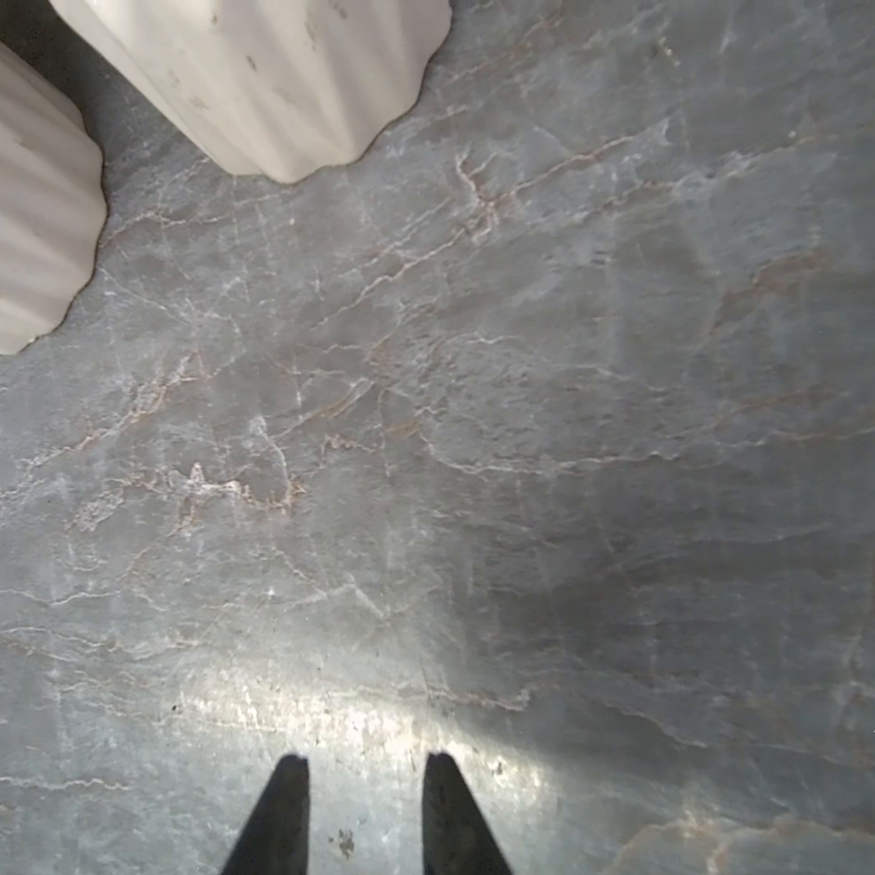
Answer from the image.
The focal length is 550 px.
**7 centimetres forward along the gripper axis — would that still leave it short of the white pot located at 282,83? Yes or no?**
yes

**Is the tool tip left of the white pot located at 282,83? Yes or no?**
no

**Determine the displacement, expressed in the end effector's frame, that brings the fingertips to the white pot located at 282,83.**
1.9 centimetres left, then 10.7 centimetres up, then 8.7 centimetres forward

